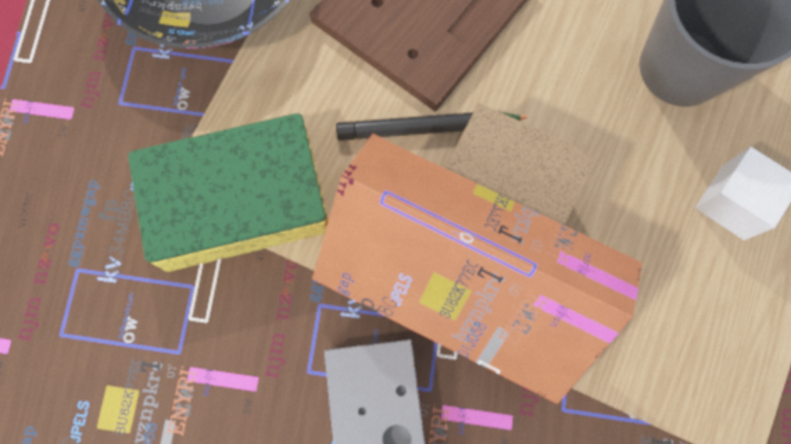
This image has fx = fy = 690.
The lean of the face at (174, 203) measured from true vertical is 90°.
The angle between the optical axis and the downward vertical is 13°.
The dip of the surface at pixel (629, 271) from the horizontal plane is 33°.
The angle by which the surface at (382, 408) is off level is 0°.
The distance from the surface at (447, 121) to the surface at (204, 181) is 160 mm.
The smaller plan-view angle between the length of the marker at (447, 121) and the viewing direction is 82°.
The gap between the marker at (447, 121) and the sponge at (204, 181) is 18 mm.
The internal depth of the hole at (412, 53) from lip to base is 5 mm.
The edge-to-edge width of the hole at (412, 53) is 7 mm.
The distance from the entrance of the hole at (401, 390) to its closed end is 5 mm.
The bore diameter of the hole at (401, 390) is 6 mm.
